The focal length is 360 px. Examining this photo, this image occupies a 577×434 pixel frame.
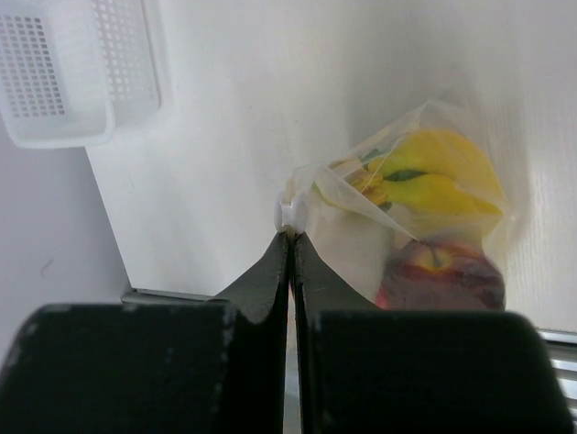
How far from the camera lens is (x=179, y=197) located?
0.528 m

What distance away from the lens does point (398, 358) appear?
33mm

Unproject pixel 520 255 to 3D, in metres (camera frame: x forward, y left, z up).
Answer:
(0.298, -0.197, -0.033)

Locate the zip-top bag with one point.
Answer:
(352, 238)

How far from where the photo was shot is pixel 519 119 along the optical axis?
0.893ft

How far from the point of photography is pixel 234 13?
38.8cm

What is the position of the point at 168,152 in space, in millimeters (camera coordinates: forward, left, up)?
(513, 171, 92)

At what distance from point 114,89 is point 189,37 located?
0.110 meters

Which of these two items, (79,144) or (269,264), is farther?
(79,144)

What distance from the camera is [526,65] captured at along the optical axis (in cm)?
26.1

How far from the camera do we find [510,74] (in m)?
0.268

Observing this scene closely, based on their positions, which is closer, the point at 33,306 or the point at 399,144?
the point at 399,144

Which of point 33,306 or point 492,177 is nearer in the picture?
point 492,177

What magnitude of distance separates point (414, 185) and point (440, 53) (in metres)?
0.109

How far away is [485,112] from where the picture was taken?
0.930ft

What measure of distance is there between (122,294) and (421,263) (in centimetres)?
63.0

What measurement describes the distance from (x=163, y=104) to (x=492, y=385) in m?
0.526

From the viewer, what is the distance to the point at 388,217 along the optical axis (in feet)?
1.068
